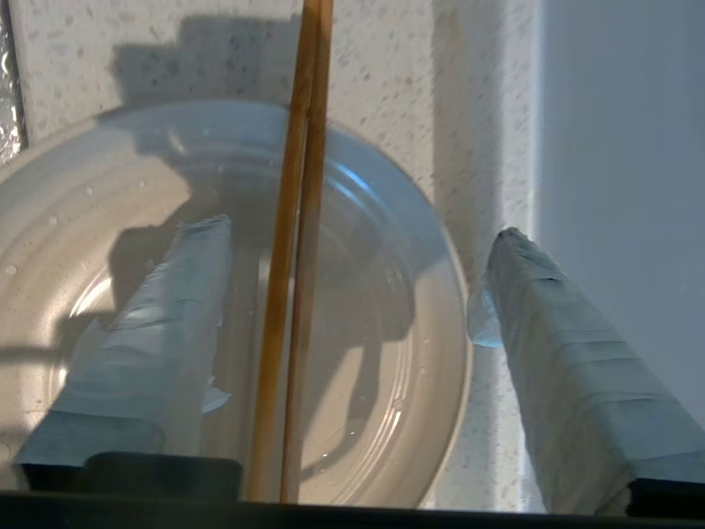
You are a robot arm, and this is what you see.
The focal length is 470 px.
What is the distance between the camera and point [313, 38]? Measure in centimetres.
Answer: 17.5
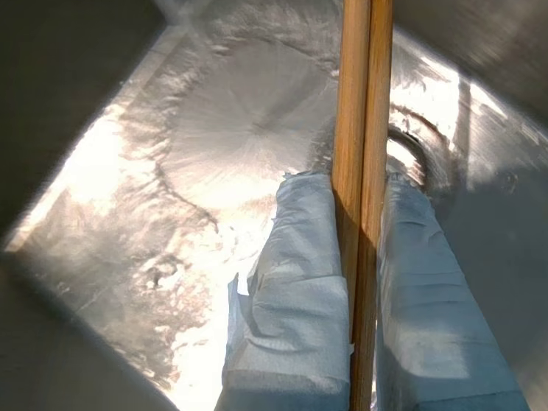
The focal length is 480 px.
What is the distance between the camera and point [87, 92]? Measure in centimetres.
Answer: 41.9
